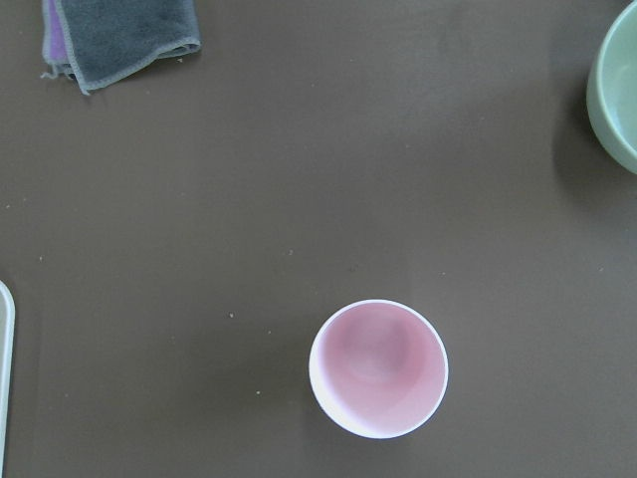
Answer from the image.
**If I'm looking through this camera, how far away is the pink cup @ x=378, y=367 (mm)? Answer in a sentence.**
Its depth is about 335 millimetres.

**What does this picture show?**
A pink cup stands on a dark brown surface, with a folded grey and purple cloth, part of a pale green container and the edge of a white object around the borders.

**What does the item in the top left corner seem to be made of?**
Soft fabric, perhaps microfibre.

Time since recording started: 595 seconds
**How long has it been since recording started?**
595 seconds

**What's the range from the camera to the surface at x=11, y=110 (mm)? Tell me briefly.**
383 millimetres or so.

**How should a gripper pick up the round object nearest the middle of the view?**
Grip it gently by the rim, with one finger inside and one outside.

